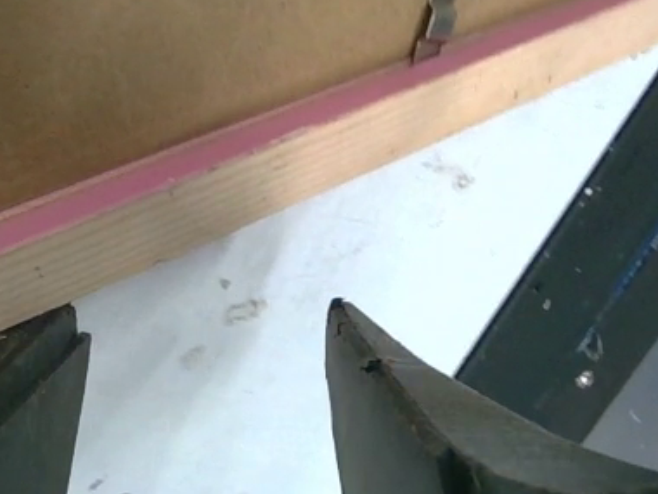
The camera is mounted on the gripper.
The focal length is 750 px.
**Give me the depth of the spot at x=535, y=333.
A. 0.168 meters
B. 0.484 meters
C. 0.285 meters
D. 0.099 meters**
C

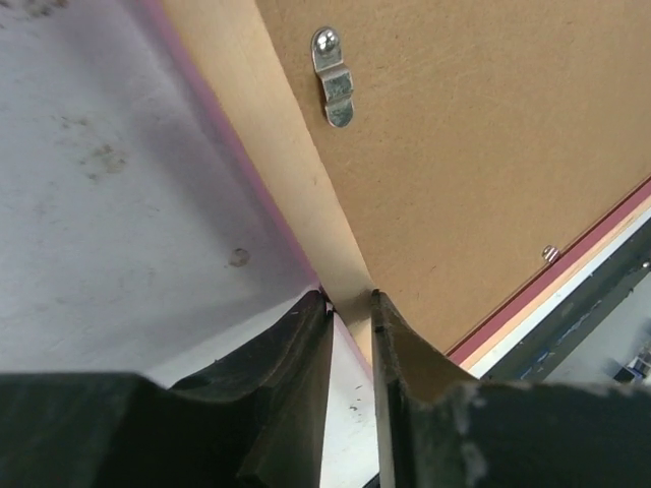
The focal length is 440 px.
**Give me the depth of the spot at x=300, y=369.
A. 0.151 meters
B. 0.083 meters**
B

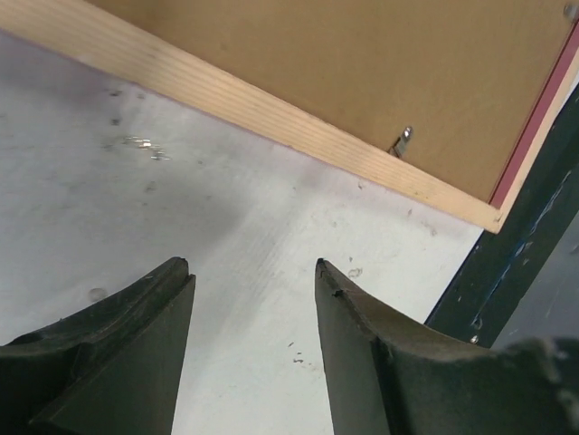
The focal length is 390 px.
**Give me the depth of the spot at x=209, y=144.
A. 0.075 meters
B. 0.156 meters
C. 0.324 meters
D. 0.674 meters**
B

